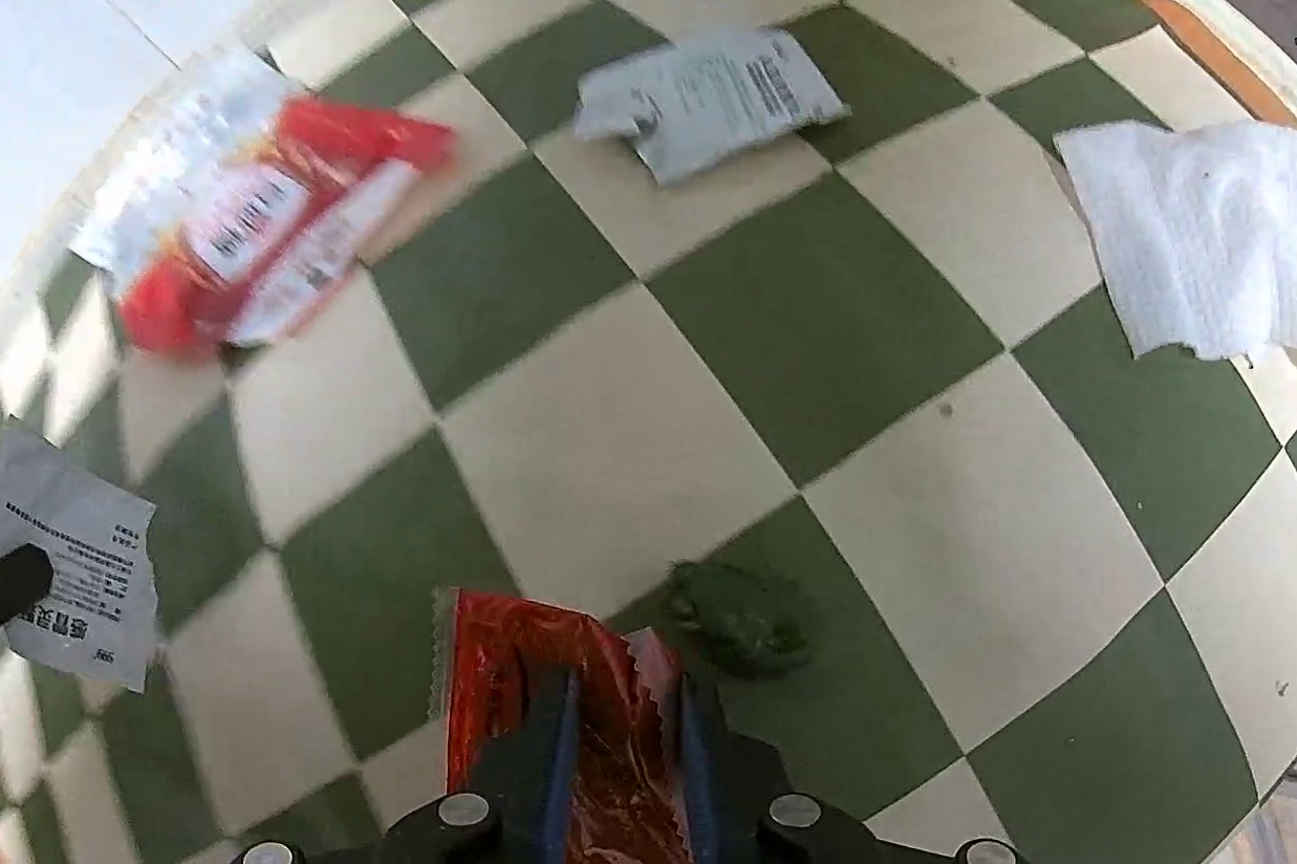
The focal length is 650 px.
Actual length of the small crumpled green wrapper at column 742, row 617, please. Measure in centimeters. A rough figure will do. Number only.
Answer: 4
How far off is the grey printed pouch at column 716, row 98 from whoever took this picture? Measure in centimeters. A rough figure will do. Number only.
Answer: 20
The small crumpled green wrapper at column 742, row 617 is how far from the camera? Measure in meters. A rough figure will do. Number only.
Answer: 0.17
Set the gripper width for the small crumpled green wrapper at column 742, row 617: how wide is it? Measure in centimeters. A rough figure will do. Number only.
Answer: 3
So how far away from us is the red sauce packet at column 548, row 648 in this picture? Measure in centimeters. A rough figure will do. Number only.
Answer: 11
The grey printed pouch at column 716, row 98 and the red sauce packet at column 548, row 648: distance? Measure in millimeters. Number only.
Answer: 204
